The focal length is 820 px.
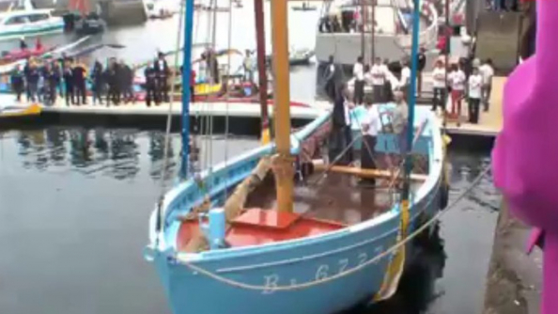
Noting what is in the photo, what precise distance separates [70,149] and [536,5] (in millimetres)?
23235

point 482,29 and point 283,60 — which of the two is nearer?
point 283,60

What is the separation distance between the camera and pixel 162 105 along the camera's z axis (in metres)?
27.1

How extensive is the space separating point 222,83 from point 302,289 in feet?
52.5

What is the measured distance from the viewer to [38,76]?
92.8 feet

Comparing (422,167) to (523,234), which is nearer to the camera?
(523,234)

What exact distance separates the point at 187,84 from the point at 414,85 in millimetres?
3257

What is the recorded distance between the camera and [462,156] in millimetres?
22017

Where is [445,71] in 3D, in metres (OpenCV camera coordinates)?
(4.58, -2.34, 22.39)

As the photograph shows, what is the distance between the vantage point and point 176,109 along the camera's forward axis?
88.6 ft

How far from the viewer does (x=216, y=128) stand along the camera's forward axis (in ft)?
84.8

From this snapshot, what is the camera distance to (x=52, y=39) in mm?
67035

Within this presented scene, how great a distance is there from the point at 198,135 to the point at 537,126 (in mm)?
21245

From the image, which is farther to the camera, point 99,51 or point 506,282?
point 99,51

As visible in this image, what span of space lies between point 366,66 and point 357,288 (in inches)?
608

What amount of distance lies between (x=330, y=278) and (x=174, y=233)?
2.12 meters

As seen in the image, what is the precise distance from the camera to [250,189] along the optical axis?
1257 centimetres

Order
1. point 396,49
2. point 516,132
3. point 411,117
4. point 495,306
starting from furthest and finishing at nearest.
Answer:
point 396,49
point 411,117
point 495,306
point 516,132

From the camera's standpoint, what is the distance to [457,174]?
67.9 feet

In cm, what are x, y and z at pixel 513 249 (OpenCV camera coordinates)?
(282, 111, 979)

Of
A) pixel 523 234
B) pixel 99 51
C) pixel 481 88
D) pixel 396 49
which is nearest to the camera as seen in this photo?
pixel 523 234

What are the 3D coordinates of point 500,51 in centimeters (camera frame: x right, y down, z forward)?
(844, -403, 3107)

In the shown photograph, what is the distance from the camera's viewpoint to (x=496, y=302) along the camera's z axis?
8.34m
